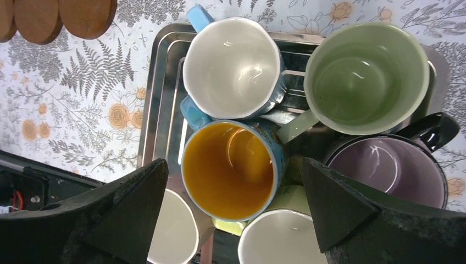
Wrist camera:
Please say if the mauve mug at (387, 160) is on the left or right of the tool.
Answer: Right.
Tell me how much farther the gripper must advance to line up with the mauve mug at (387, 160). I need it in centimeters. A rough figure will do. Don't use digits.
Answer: Six centimetres.
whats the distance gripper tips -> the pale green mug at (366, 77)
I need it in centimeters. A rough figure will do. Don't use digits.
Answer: Nineteen centimetres.
